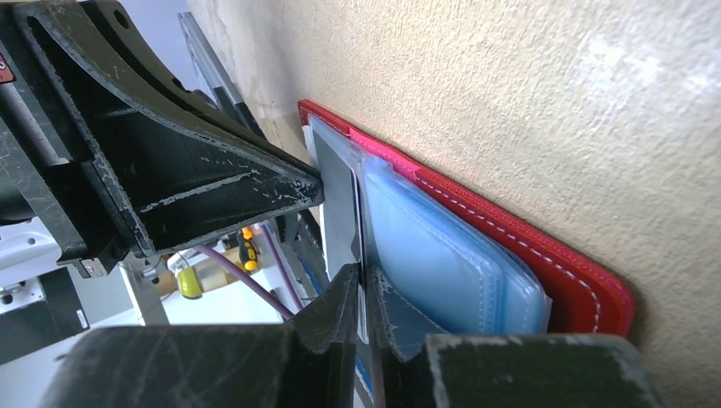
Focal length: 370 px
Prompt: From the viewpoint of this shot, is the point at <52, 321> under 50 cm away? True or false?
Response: false

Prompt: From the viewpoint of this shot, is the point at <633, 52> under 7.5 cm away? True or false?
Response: true

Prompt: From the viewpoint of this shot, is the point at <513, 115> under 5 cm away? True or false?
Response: false

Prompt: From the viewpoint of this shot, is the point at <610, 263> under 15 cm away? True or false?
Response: true

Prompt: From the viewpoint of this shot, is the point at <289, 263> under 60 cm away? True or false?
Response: true

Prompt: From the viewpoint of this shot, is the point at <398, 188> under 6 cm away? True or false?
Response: false

